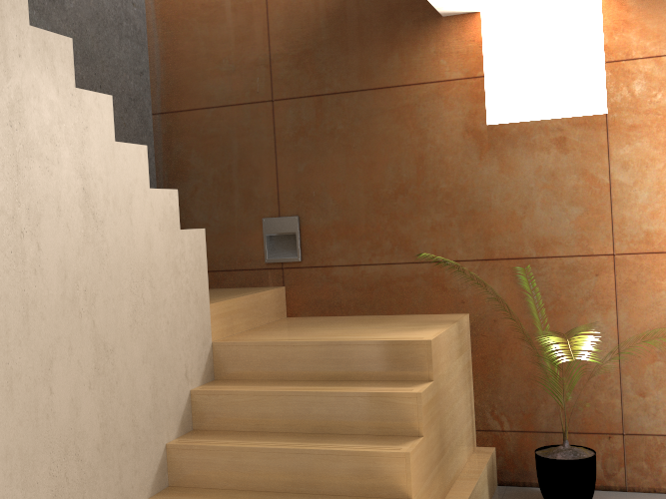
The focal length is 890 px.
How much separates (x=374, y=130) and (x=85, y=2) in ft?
5.63

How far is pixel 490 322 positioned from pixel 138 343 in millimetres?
2038

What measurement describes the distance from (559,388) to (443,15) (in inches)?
79.8

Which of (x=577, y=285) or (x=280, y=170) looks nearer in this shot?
(x=577, y=285)

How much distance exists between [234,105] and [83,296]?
2255mm

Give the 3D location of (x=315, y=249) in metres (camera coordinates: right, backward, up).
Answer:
(-0.10, -5.06, 0.00)

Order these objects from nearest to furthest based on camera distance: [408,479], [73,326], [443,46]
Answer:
[73,326] → [408,479] → [443,46]

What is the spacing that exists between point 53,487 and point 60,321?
561 mm

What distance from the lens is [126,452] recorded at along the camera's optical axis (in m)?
3.41

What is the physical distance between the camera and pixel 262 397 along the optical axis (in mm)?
3838

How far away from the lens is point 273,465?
11.7 ft

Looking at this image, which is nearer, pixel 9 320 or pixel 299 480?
pixel 9 320

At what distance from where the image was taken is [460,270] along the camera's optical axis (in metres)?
4.41

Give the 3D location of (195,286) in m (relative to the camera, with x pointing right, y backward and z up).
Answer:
(-0.63, -4.04, -0.17)

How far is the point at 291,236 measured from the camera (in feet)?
16.9

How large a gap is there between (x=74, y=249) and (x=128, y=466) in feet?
2.96

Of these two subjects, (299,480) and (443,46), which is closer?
(299,480)

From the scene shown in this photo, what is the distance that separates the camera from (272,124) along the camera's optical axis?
16.7 ft

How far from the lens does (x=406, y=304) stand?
491cm

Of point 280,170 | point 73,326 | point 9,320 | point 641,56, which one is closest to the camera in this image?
point 9,320

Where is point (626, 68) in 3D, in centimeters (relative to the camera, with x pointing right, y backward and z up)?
(147, -451, 91)

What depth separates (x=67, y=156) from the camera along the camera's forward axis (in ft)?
10.3

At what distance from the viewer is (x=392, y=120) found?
4.88 metres
